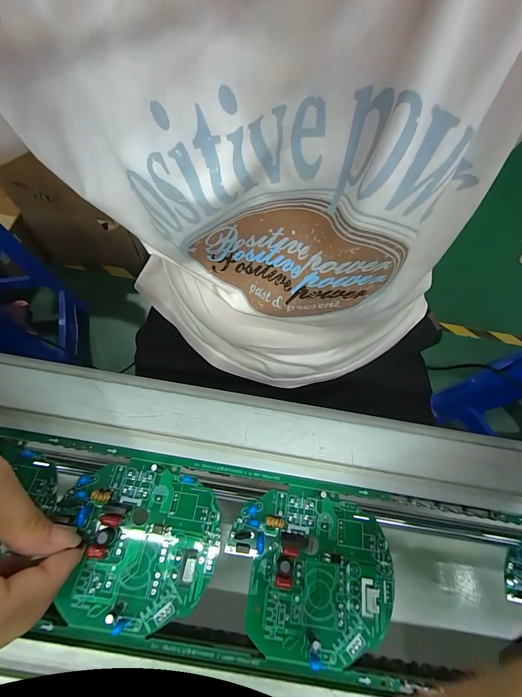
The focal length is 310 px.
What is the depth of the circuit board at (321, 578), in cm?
17.9
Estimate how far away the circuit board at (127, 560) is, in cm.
17.8
